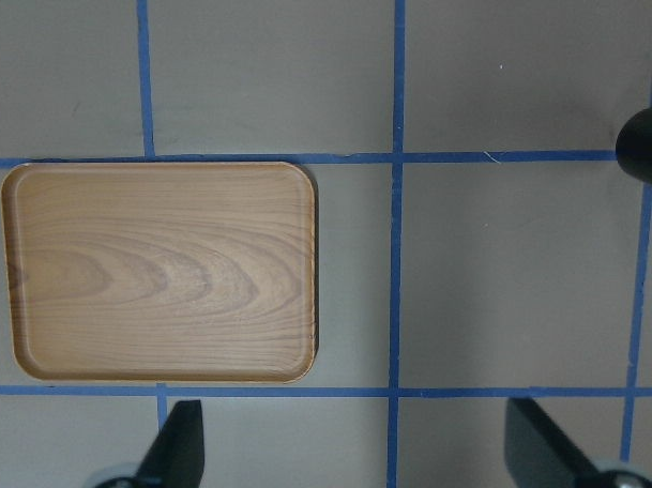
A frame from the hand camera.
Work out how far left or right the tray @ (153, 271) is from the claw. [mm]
left 176 millimeters
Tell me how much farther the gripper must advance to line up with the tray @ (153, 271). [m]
approx. 0.342 meters
